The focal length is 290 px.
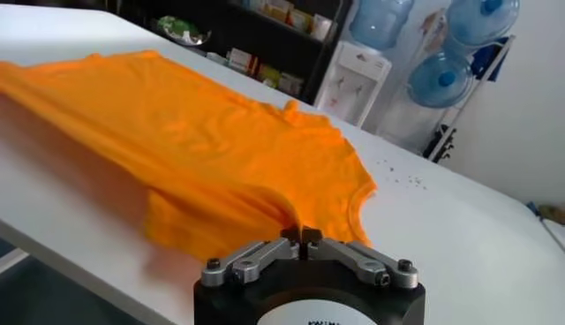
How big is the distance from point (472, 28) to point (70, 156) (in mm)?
1562

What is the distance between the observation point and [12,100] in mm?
356

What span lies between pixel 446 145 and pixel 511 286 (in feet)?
5.059

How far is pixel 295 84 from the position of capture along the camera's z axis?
6.273ft

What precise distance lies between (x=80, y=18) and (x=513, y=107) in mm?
2117

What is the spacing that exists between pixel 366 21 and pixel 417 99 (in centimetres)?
48.5

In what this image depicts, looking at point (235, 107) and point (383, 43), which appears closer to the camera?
point (235, 107)

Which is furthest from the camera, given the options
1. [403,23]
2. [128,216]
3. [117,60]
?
[403,23]

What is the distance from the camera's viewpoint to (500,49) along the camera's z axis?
1.335 metres

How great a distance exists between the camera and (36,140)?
317mm

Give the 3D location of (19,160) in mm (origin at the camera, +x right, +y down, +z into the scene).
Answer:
(-267, -4, 288)

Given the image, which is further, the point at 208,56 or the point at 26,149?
the point at 208,56

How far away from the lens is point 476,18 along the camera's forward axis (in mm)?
1247

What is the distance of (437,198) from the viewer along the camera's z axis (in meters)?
0.541

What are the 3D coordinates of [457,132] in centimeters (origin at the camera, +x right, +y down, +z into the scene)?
(111.5, -20.1, 186.5)

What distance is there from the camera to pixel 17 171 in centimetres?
27.6

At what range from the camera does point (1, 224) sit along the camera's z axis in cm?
23.2
